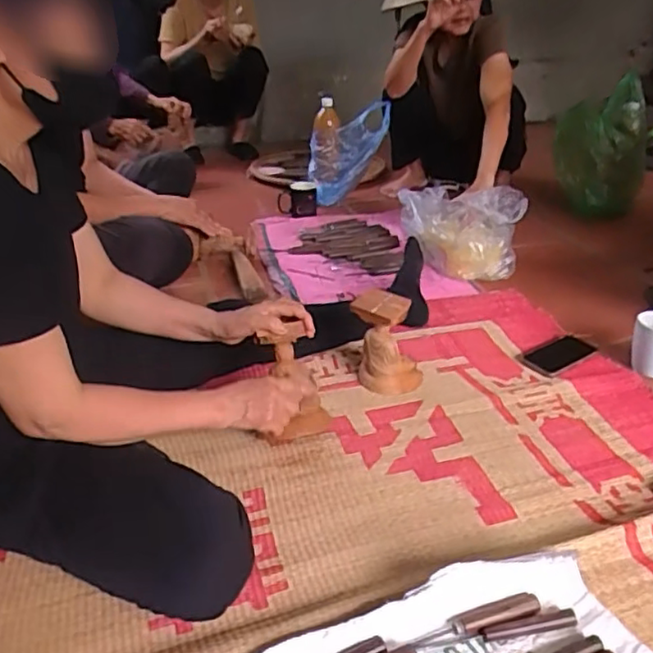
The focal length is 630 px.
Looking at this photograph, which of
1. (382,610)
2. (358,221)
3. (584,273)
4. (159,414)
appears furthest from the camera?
(358,221)

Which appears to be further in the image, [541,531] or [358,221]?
[358,221]

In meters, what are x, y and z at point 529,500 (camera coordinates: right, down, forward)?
(0.288, 0.247, 0.887)

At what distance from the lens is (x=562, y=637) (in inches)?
27.31

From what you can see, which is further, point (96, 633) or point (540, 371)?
point (540, 371)

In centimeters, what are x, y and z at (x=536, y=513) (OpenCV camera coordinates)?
(29.1, 25.9, 86.9)

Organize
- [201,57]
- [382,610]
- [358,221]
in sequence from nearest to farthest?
1. [382,610]
2. [358,221]
3. [201,57]

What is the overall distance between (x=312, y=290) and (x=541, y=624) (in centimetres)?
91.6

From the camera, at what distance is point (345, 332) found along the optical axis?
1.241m

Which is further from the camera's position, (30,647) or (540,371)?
(540,371)

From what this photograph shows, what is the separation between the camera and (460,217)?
153.3 cm

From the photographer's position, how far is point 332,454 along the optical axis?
97.1 cm

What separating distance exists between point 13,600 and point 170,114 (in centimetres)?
161.7

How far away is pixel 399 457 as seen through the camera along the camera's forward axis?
96.8 centimetres

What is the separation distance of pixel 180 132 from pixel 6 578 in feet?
5.377

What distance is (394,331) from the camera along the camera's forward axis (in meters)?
1.315

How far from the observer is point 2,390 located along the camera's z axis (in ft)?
2.211

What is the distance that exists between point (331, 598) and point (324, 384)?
0.453 m

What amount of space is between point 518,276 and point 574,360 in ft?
1.659

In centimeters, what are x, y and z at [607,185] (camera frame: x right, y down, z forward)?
(83.7, -41.9, 186.6)

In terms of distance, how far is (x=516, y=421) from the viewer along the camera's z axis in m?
1.050

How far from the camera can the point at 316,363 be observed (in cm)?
118.9

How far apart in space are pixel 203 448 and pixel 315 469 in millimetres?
185
